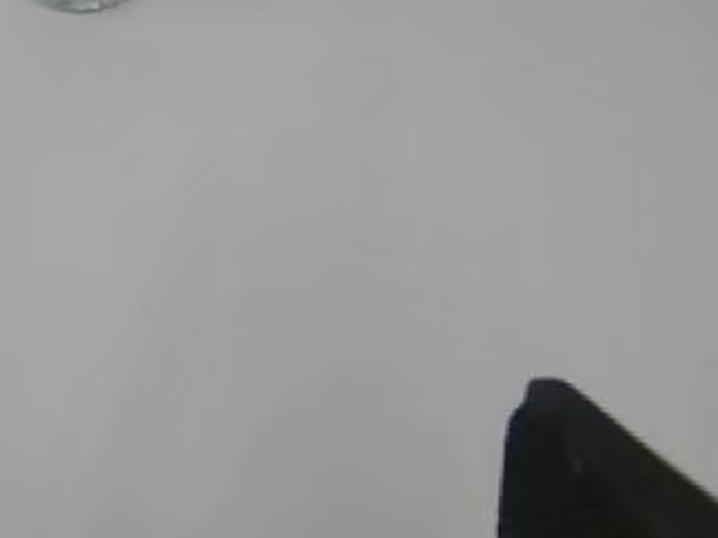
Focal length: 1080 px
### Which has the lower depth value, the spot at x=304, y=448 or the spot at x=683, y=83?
The spot at x=304, y=448

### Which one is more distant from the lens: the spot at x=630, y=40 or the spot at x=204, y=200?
The spot at x=630, y=40

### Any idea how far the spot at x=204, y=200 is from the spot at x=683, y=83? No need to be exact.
~9 inches

